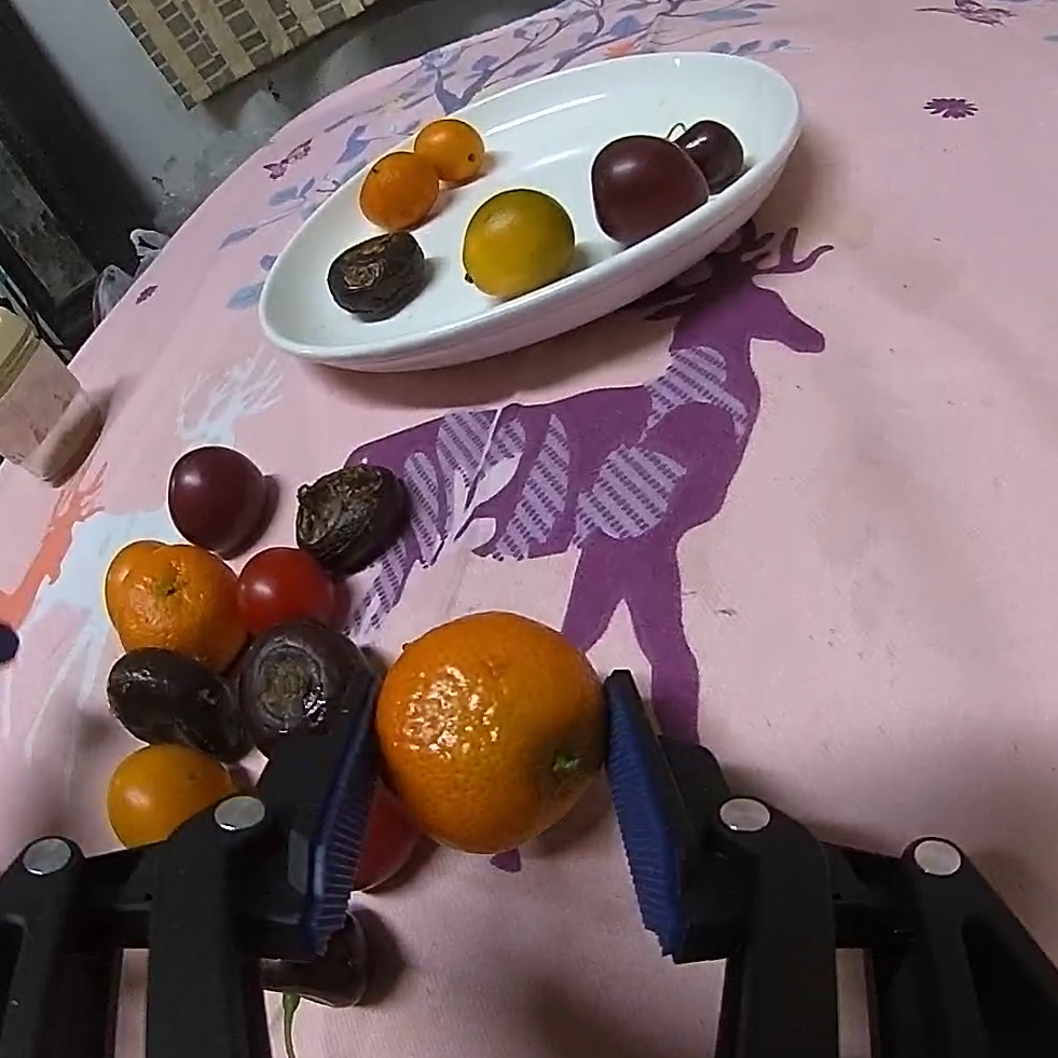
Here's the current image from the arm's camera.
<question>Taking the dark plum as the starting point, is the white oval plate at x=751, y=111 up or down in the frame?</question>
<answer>Up.</answer>
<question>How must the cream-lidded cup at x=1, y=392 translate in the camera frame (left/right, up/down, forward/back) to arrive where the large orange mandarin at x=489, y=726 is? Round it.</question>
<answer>Right 31 centimetres / down 11 centimetres / back 23 centimetres.</answer>
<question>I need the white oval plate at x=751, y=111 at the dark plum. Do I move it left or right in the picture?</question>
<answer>Left.</answer>
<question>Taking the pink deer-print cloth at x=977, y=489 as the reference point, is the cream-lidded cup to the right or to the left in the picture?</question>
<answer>Left.</answer>
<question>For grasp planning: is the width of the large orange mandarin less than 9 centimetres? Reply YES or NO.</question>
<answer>YES.</answer>
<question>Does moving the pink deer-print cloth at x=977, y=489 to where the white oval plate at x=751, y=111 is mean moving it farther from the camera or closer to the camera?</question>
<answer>Farther.</answer>
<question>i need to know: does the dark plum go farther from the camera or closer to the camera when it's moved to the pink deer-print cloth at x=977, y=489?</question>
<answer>Closer.</answer>
